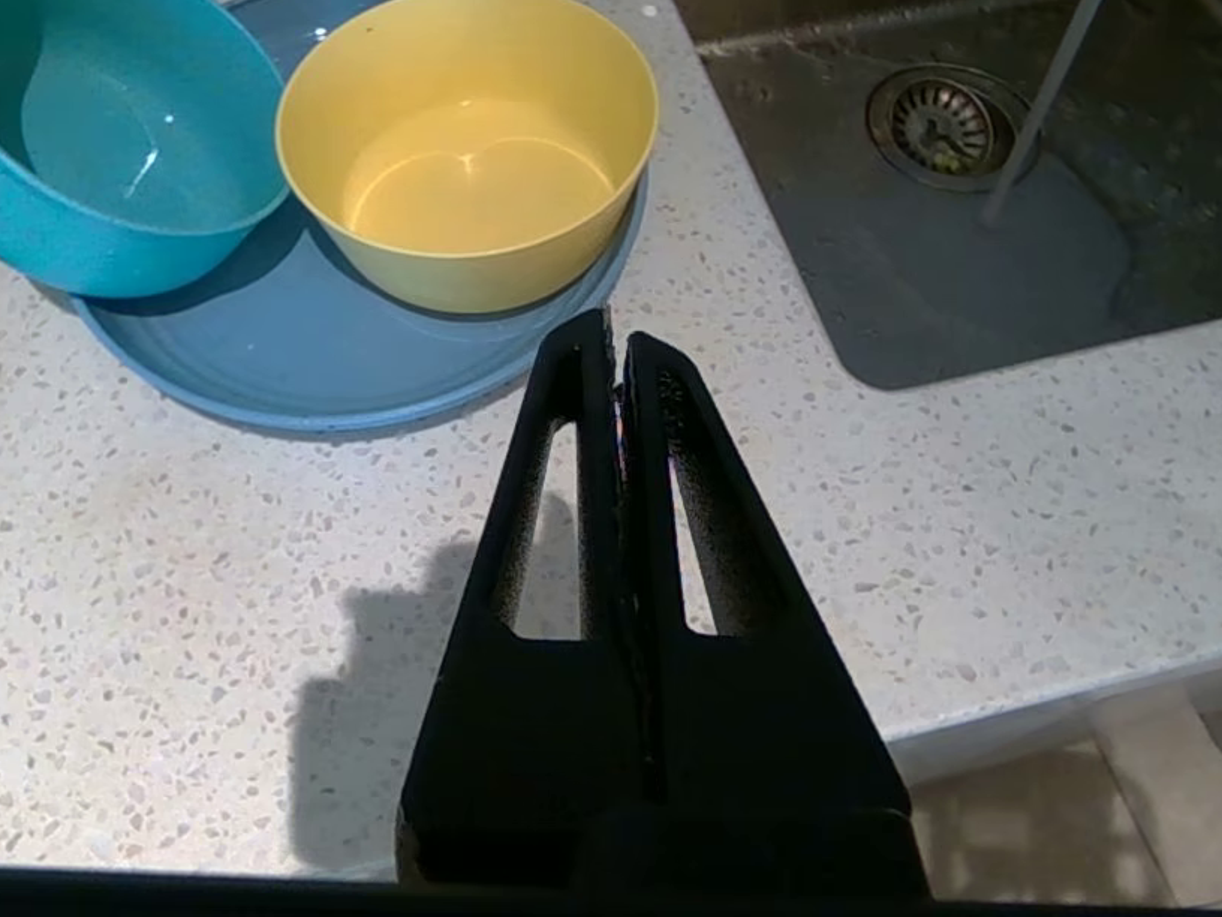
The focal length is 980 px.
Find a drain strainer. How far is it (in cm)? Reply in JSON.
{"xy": [947, 113], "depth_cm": 61.0}
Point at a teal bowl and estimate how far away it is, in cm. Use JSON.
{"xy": [95, 87], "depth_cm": 32.1}
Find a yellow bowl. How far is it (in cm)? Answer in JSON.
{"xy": [467, 110], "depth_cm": 34.8}
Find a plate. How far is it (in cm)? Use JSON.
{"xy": [274, 345], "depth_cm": 31.5}
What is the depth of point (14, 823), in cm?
25.7
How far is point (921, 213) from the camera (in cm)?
56.6
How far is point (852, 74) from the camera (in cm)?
62.9
